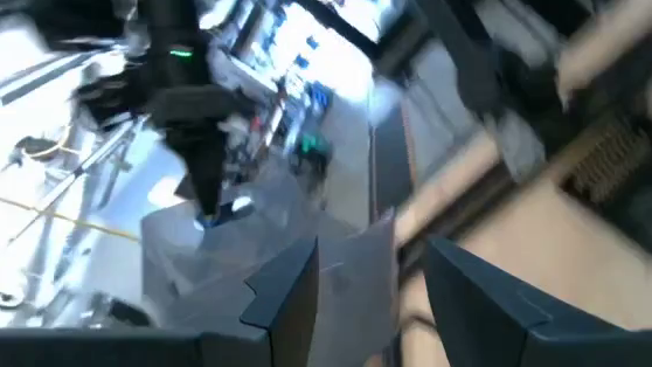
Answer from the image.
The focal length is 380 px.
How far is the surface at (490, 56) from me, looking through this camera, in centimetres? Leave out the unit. 44.6
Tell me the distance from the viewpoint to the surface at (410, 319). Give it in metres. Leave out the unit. 0.588
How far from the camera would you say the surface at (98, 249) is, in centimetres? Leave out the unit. 394.9
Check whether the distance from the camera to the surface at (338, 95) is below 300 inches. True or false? true
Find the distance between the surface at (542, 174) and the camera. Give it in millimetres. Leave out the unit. 498
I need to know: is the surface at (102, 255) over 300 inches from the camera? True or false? false
